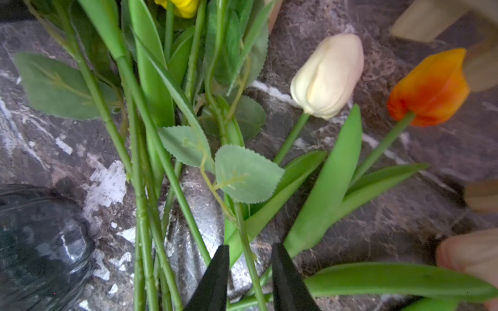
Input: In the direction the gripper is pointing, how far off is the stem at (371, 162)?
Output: Roughly 0.037 m
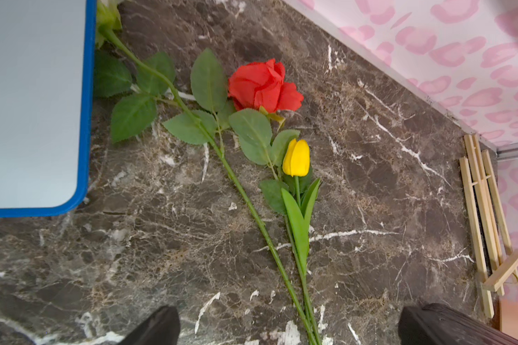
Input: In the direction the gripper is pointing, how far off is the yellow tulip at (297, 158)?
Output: Roughly 0.210 m
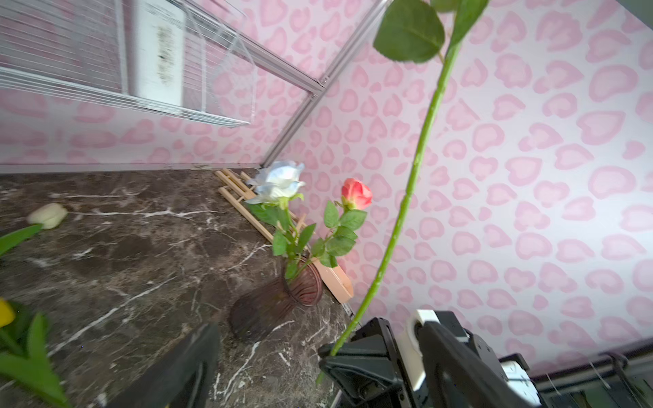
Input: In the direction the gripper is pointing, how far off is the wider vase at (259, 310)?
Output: Roughly 0.260 m
